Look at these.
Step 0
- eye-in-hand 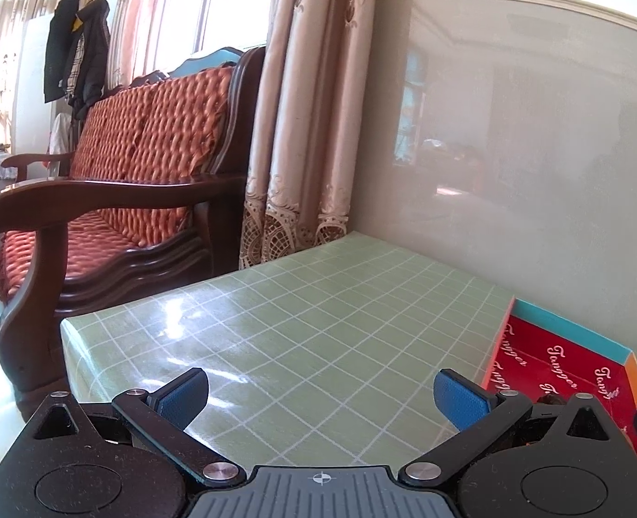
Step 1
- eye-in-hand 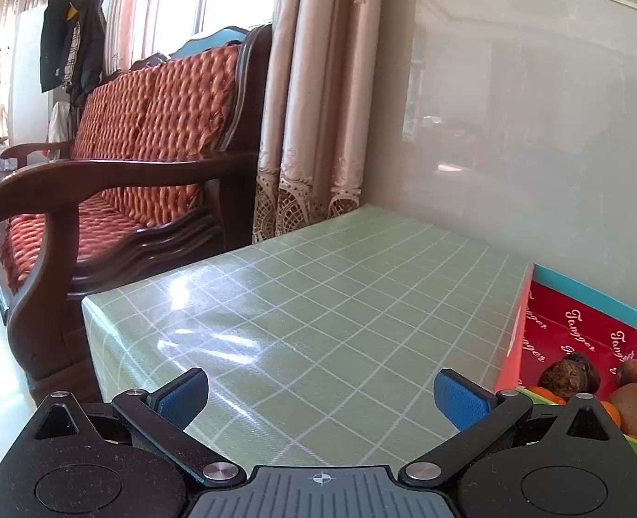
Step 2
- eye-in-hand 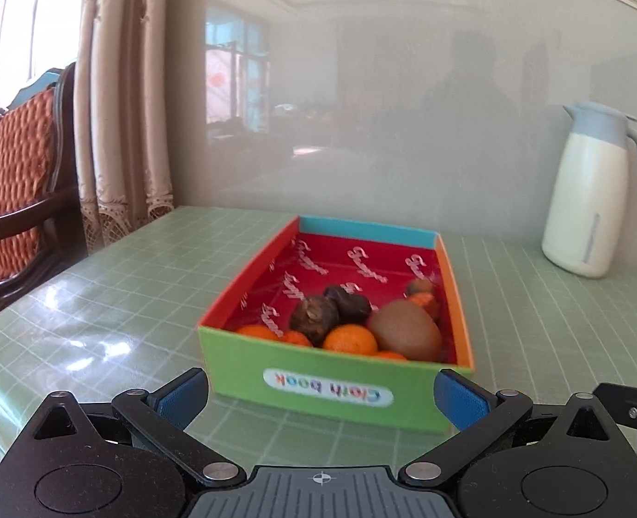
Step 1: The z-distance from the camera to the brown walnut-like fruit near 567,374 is 0.199 m.
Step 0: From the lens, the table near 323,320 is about 0.353 m away.
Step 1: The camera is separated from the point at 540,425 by 0.075 m.
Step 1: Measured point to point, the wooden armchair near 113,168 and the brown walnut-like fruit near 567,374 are 0.647 m apart.
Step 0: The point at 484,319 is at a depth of 0.399 m.
